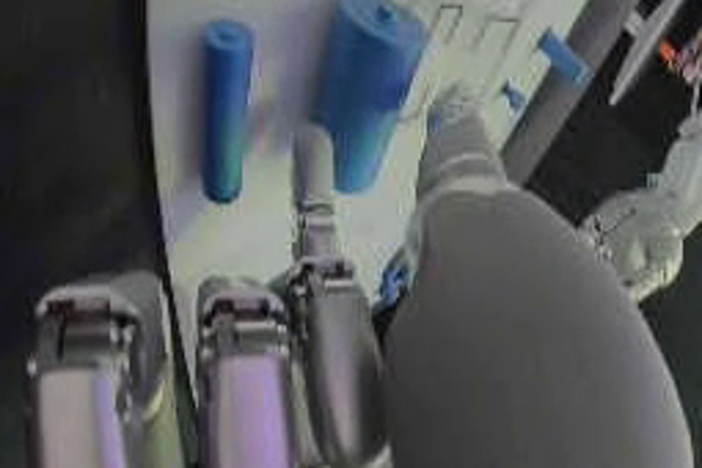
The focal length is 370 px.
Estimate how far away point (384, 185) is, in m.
0.250
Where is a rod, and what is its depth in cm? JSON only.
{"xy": [221, 108], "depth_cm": 9.8}
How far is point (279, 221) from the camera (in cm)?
18.5
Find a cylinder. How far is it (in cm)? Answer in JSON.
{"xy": [367, 83], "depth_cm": 12.6}
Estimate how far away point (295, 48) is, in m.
0.125
